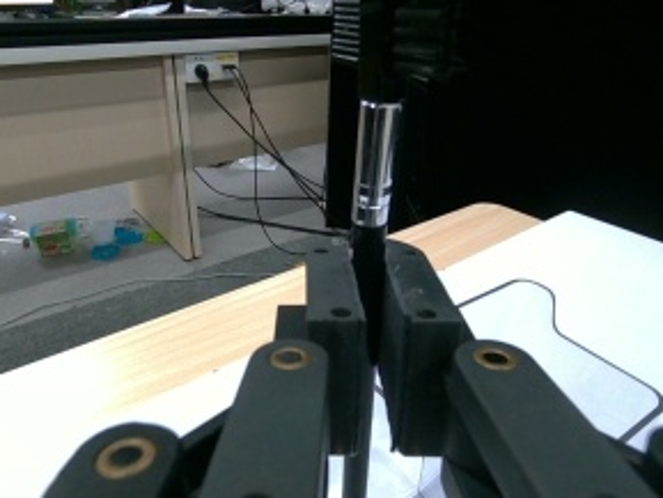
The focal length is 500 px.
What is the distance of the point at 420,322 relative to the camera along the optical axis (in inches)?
3.07

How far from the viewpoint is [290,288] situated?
0.423 metres

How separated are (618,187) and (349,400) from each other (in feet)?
3.233

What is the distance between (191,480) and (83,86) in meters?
1.368

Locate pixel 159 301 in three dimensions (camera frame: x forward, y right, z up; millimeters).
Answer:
(1445, -503, -154)

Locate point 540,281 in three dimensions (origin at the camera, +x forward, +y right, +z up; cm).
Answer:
(39.3, 16.3, -2.5)

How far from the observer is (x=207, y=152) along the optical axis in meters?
1.505

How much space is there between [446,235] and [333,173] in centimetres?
95.7

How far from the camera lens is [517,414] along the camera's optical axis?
61mm

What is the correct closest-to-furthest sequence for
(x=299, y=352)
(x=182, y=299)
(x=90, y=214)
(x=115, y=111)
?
(x=299, y=352) → (x=115, y=111) → (x=182, y=299) → (x=90, y=214)

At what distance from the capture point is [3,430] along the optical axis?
27.1 cm

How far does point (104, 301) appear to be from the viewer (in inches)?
56.39

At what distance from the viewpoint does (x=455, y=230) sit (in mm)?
507

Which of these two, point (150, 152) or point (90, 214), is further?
point (90, 214)

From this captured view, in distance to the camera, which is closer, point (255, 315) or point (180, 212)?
point (255, 315)

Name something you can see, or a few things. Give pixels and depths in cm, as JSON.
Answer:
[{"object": "pen", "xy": [375, 143], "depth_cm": 8.9}]

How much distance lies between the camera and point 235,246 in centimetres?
172.6
